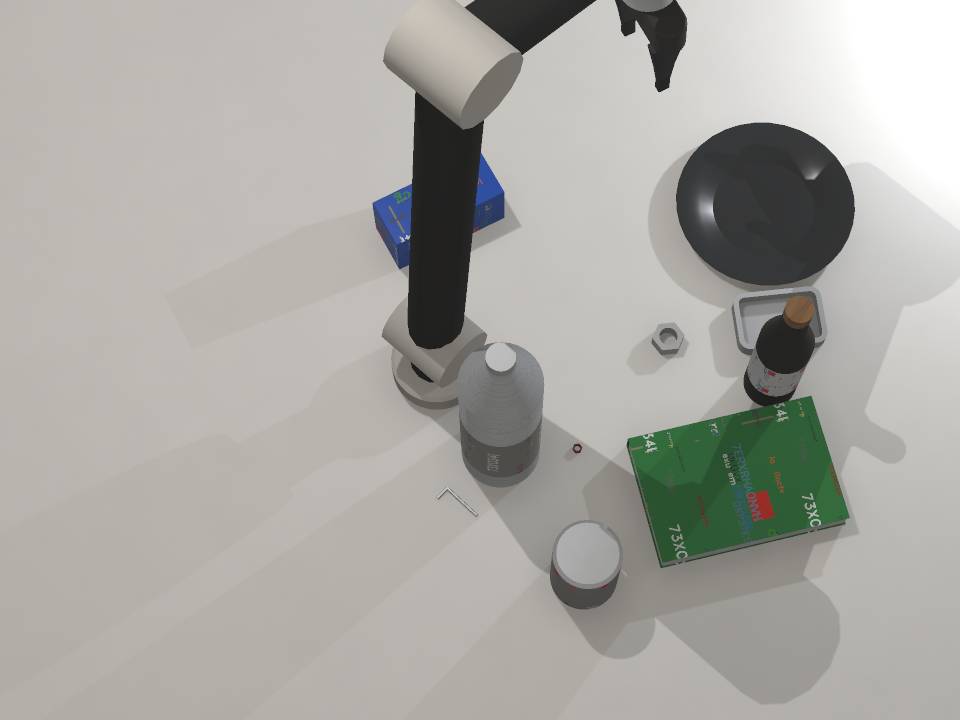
Input: Is it the case that the spot at pixel <457, 51> is closer to the camera than the plate at pixel <765, 204>?
Output: yep
Input: When you look at this photo, can you tell me which of the two, the spot at pixel <821, 94> or the can at pixel <585, 564>, is positioned farther away from the camera that took it?
Output: Probably the spot at pixel <821, 94>.
Input: How far from the camera would you say the bottle at pixel <500, 413> is? Report lengths in m.
Output: About 1.90 m from the camera.
Input: Please compute the straight-line distance between the bottle at pixel <500, 413> and the plate at pixel <765, 204>. Report lengths in m.
Output: Around 0.52 m, point to point.
